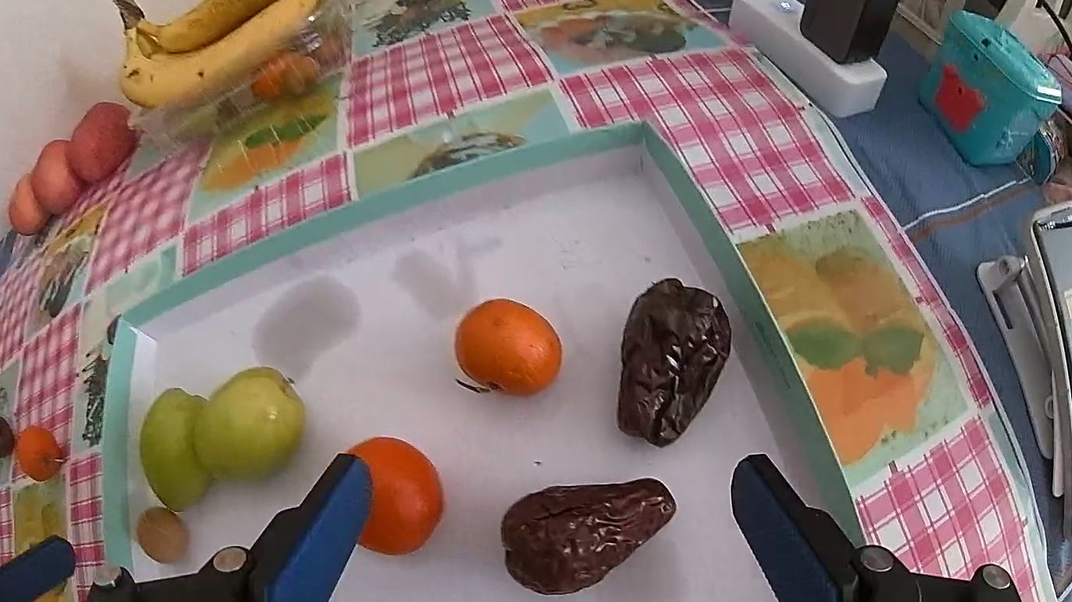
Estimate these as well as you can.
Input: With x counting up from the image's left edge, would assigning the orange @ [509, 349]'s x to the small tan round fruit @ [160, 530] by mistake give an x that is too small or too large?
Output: Too large
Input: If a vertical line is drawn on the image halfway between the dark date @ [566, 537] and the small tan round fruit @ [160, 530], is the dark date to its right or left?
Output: Right
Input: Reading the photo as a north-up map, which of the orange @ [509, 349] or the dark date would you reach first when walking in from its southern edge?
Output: The dark date
